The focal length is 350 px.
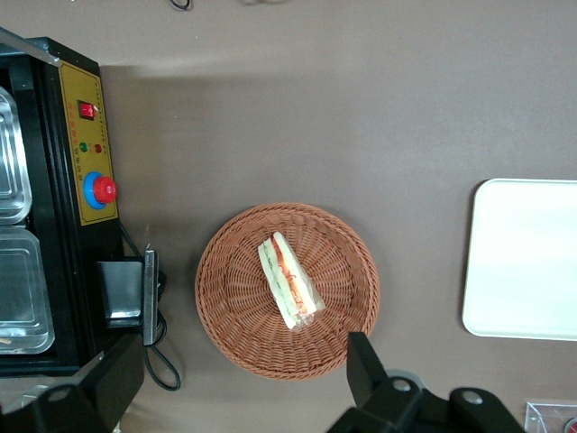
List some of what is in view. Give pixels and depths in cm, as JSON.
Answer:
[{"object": "sandwich", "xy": [290, 280], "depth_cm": 50.5}]

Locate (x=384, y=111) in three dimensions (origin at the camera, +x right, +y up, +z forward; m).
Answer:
(0.150, 0.176, 0.559)

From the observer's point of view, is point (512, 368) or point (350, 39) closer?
point (350, 39)

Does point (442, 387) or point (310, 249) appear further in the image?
point (442, 387)

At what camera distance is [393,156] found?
568 mm

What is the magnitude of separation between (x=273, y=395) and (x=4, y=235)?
19.80 inches

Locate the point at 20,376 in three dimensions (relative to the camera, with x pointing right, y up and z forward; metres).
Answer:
(-0.403, -0.231, 0.520)

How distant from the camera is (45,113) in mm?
444

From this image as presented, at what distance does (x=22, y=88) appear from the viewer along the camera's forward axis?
1.425 feet

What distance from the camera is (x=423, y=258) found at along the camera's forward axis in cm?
58.8

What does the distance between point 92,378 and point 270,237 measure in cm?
47.6

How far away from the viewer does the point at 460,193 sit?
569mm

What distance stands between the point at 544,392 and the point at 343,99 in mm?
611

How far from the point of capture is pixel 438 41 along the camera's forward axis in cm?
53.9

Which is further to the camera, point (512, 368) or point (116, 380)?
point (512, 368)

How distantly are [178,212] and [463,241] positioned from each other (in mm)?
486

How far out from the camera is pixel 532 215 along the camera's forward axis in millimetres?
564

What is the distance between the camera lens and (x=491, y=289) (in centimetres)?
58.5
